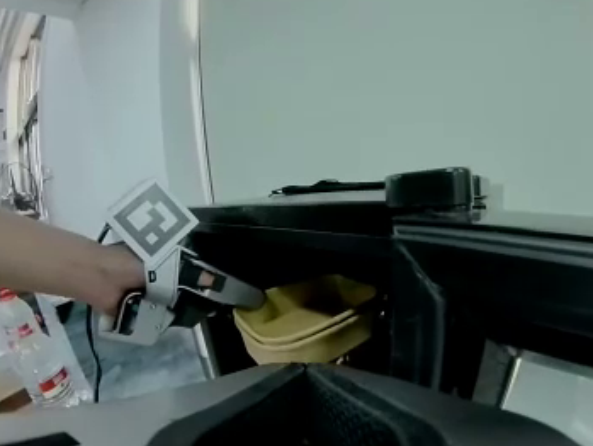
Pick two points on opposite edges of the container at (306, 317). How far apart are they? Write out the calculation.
True span ≈ 13.9 cm
Edges: (243, 338), (371, 309)
Span in the image = √((371 − 243)² + (338 − 309)²) = 131 px
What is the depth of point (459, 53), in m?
0.661
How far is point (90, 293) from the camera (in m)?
0.209
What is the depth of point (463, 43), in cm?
64.7
